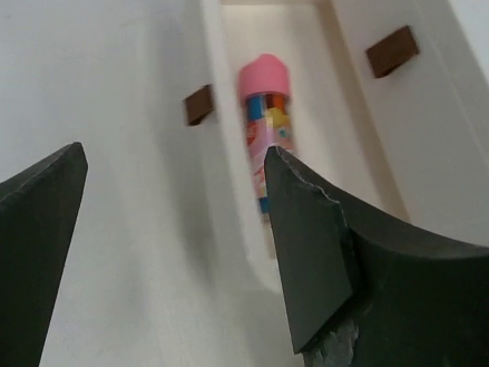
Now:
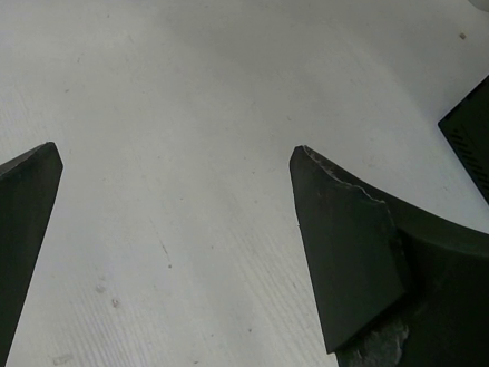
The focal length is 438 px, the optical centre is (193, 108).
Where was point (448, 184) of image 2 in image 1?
out of view
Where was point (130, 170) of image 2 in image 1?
out of view
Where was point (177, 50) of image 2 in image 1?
hidden
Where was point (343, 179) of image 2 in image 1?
on the gripper
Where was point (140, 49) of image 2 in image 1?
hidden
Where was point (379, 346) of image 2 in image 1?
on the gripper
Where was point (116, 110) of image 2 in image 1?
out of view
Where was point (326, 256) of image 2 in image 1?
on the gripper
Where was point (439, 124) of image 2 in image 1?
out of view
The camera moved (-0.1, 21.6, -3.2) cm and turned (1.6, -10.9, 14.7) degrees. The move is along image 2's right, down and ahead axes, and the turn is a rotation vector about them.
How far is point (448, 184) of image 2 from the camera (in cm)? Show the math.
Match in image 1: out of view, so can't triangulate
Depth by eye ≈ 34.0 cm
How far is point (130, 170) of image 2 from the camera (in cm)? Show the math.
Match in image 1: out of view, so can't triangulate
Depth by eye ≈ 36.6 cm
